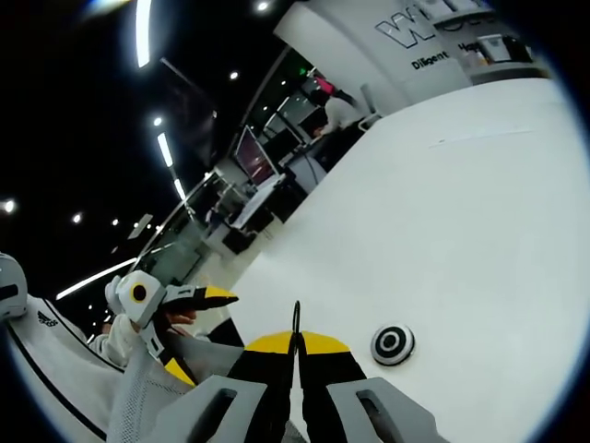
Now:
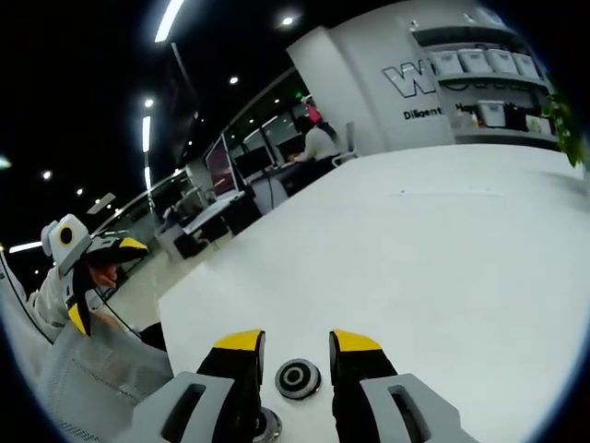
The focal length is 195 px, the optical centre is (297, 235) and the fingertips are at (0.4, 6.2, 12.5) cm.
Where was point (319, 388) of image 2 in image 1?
[414, 351]
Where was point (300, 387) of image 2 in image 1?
[396, 352]
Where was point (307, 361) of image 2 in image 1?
[401, 324]
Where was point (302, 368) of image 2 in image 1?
[398, 332]
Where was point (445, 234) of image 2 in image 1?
[492, 177]
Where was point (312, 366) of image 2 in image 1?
[406, 329]
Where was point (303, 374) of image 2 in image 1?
[399, 338]
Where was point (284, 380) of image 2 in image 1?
[380, 346]
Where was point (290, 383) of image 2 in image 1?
[387, 349]
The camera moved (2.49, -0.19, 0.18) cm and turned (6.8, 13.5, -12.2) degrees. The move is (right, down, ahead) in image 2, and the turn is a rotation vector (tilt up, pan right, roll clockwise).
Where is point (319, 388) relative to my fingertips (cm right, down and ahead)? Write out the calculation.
Match in image 1: (414, 351)
Lens distortion: too large to triangulate
Depth ≈ 13.9 cm
Right of the camera ≈ 2.1 cm
Down from the camera ≈ 14.2 cm
From the fingertips = (right, down, depth) − fingertips = (2.1, 14.2, 13.9) − (0.4, 6.2, 12.5) = (1.7, 8.0, 1.4) cm
Is that point where the fingertips would close? no
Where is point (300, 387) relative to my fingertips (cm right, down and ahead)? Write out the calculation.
Match in image 1: (396, 352)
Lens distortion: too large to triangulate
Depth ≈ 13.1 cm
Right of the camera ≈ 0.2 cm
Down from the camera ≈ 13.1 cm
From the fingertips = (right, down, depth) − fingertips = (0.2, 13.1, 13.1) − (0.4, 6.2, 12.5) = (-0.2, 6.9, 0.6) cm
Is that point where the fingertips would close? no
